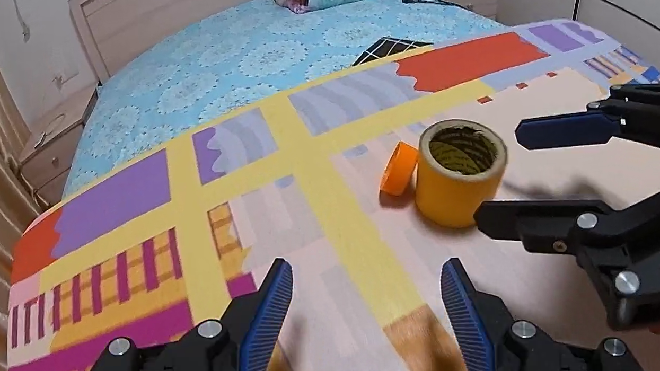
Q: Which way does the wide yellow tape roll located at (457, 176) need to move, left or right, to be horizontally centred in the photo?
A: Left.
Q: Is the measured width of the wide yellow tape roll located at (457, 176) above 2cm? Yes or no?
A: Yes.
